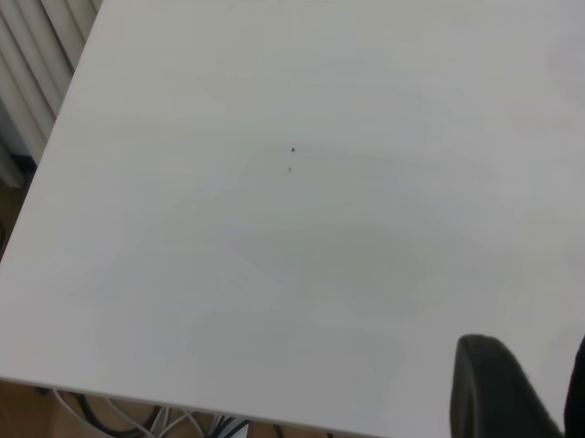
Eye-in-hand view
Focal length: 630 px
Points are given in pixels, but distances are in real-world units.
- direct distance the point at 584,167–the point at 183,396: 0.387 metres.
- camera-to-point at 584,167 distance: 0.549 metres.
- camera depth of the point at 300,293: 0.505 metres.
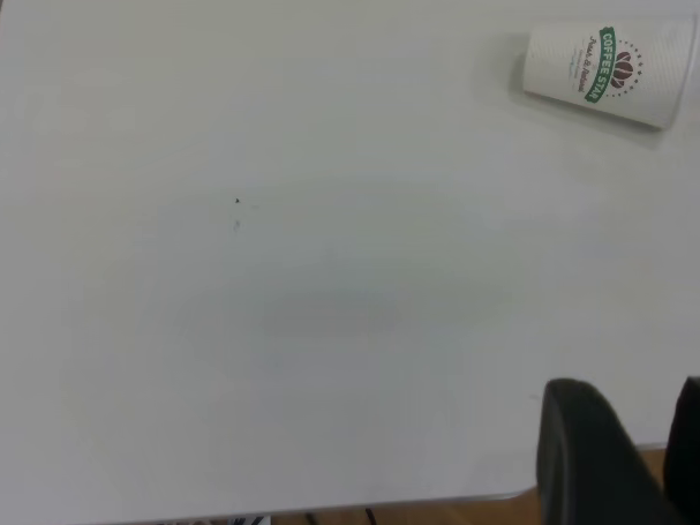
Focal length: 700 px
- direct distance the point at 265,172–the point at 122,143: 0.123 metres.
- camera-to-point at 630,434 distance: 0.465 metres.
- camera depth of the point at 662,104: 0.526 metres.
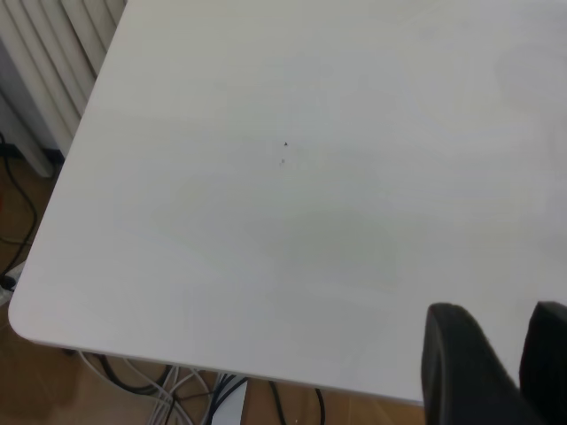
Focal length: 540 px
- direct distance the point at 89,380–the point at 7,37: 0.835 metres.
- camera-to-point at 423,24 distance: 0.632 metres.
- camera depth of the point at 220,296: 0.497 metres.
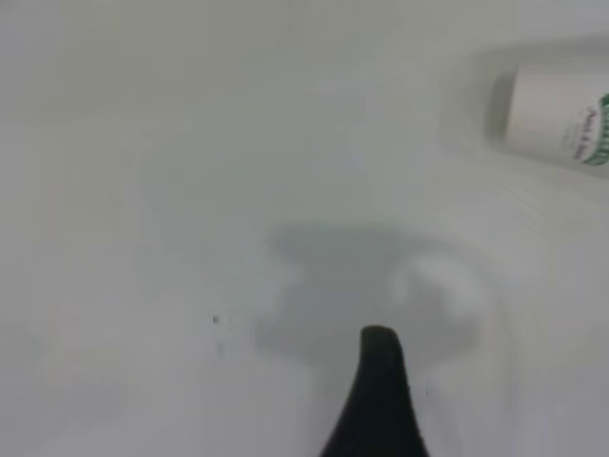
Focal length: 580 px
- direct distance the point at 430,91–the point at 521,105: 0.084 metres.
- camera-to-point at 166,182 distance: 0.469 metres.
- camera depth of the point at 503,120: 0.434 metres.
